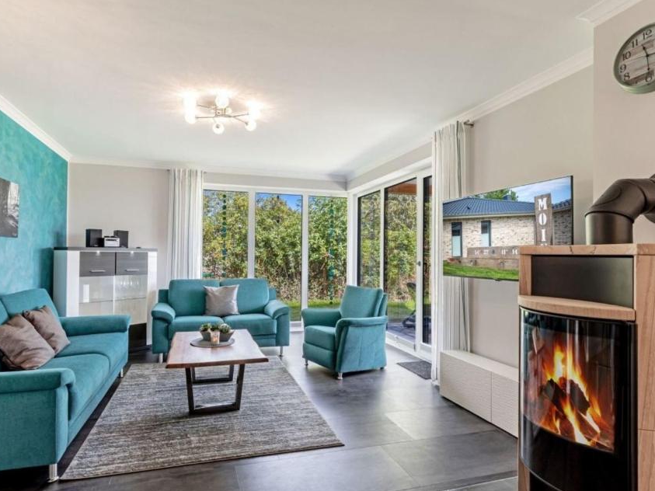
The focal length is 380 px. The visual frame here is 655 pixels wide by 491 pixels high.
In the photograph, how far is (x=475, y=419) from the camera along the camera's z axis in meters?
3.05

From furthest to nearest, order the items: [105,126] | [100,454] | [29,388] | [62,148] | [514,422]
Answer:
[62,148] → [105,126] → [514,422] → [100,454] → [29,388]

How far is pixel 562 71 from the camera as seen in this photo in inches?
108

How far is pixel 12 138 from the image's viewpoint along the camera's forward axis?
10.9ft

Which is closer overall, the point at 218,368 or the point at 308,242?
the point at 218,368

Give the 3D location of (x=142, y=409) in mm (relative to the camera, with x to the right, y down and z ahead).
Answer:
(-1501, 1324, 2958)

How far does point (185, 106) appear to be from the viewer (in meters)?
3.22

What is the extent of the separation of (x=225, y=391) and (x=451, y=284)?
231 cm

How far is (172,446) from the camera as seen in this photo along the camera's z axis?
2417 mm

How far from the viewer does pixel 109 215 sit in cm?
509

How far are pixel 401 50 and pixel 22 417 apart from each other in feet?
10.0

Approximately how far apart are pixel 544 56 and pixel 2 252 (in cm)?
450

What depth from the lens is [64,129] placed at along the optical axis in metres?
3.87

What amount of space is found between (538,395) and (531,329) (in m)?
0.28

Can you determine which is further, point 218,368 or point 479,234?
point 218,368

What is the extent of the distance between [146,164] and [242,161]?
1.37 metres

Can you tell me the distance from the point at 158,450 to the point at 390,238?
13.1ft

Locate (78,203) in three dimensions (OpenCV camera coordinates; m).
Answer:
(-3.38, -0.56, 4.94)

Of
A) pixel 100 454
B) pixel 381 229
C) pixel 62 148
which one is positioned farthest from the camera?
pixel 381 229

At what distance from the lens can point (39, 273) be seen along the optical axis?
395 centimetres

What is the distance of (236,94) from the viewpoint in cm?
310

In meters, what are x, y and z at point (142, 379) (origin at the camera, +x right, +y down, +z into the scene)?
(-1.85, 1.34, 3.65)
